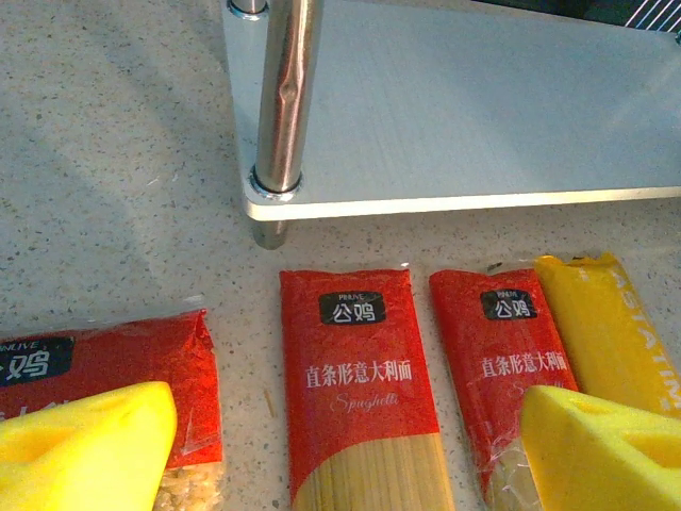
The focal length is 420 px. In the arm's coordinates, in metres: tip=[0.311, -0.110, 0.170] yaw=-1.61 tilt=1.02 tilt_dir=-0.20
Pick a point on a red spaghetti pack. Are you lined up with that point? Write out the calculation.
Red spaghetti pack: pixel (504, 350)
Going straight down, the gripper lands at: (275, 458)
Error right in the image ≈ 0.134 m
Error up in the image ≈ 0.061 m
Image right, in the arm's axes = (cos(yaw), sin(yaw)) = (cos(-1.61), sin(-1.61)) = (-0.039, -0.999)
Image up, in the arm's axes = (-sin(yaw), cos(yaw)) = (0.999, -0.039)
Move = error right × image right + error up × image up = 0.134 × (-0.039, -0.999) + 0.061 × (0.999, -0.039) = (0.056, -0.136) m
Target = tip + move = (0.311, -0.110) + (0.056, -0.136) = (0.367, -0.246) m
Distance to move = √(0.056² + (-0.136)²) = 0.147 m
Lined up (within 0.02 m)? 0.147 ≥ 0.02, so no
